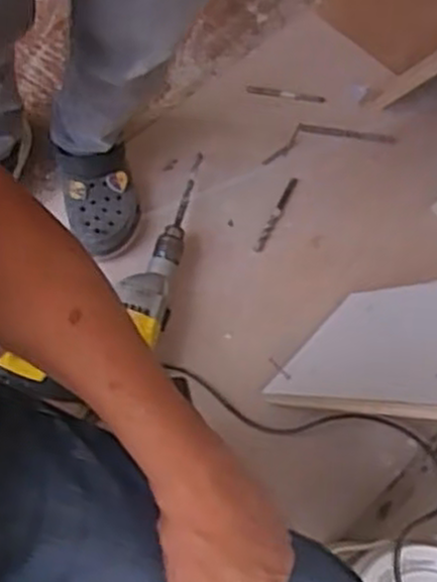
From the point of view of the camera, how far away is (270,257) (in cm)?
117.0

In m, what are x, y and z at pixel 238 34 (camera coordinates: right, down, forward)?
(0.033, -0.430, 1.273)

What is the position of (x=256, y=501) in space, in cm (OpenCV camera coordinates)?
(2.2, 13.2, 50.6)

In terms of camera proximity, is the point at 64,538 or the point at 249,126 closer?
the point at 64,538

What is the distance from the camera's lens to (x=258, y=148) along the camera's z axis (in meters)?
1.257

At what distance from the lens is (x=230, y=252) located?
1.153 m

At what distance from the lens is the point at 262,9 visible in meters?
1.305

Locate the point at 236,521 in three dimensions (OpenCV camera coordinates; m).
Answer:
(0.009, 0.140, 0.491)

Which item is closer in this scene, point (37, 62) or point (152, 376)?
point (152, 376)

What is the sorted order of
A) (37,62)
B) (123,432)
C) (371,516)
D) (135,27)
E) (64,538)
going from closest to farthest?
(123,432) → (64,538) → (135,27) → (371,516) → (37,62)

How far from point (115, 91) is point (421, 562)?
623mm

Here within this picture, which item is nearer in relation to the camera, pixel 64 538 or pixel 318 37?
pixel 64 538

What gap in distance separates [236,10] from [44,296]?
3.240 feet

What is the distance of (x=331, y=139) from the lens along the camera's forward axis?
1239 millimetres

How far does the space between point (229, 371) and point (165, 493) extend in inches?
23.63

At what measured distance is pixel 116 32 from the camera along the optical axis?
2.308 ft

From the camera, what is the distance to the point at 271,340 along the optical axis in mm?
1110

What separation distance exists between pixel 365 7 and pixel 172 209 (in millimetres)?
464

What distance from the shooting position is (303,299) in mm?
1156

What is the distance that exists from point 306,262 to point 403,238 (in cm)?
16.0

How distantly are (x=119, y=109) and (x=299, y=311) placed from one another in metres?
0.403

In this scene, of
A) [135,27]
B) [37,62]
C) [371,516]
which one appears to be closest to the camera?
[135,27]

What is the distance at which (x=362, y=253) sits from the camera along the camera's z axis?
47.46 inches
